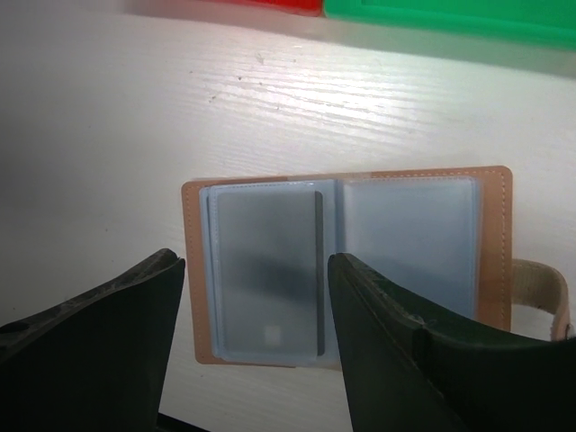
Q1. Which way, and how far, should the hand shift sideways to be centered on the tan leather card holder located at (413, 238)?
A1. Right: 7.1 cm.

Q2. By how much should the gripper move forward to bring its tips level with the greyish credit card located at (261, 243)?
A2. 2.9 cm.

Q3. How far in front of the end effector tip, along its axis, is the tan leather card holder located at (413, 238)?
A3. 2.1 cm.

